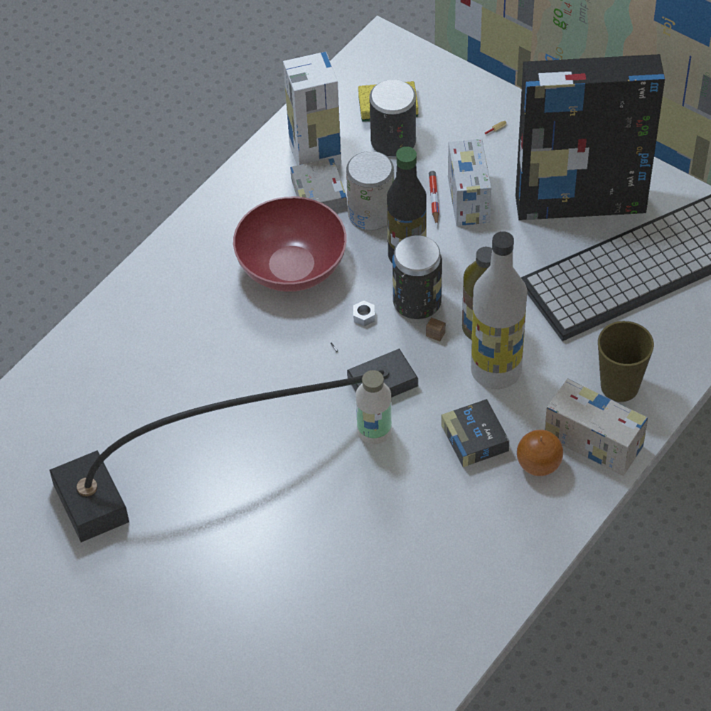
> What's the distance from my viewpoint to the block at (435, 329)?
3.02 metres.
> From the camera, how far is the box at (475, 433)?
2.91 metres.
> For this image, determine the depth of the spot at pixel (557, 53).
3.53 metres.
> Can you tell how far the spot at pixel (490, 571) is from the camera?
2.80 metres.
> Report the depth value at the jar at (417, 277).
2.98 metres.
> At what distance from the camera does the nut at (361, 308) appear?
3.07 metres.
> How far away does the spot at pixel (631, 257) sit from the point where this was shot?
3.11 metres.
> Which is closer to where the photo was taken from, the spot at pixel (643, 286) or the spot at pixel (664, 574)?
The spot at pixel (643, 286).
